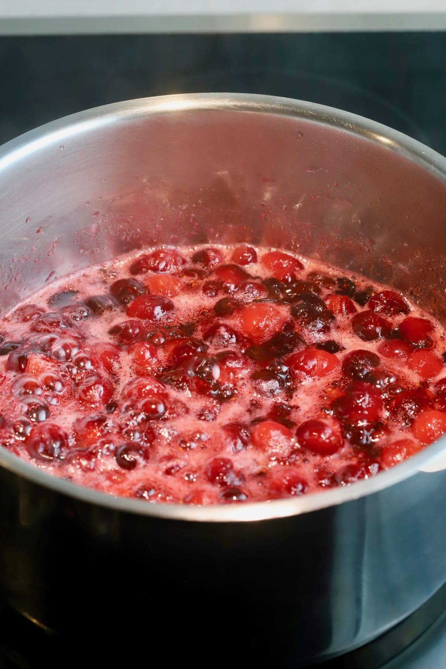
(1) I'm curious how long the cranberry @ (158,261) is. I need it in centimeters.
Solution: 1.9 centimetres
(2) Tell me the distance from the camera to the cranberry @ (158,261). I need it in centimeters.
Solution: 37.3 centimetres
